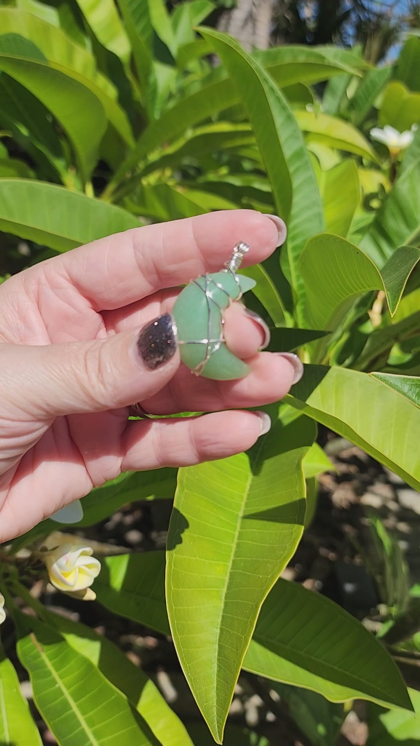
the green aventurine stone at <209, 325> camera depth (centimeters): 26.6
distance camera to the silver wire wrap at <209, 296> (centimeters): 26.9
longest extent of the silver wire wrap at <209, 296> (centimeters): 5.0
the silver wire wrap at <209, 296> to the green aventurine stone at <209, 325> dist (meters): 0.010
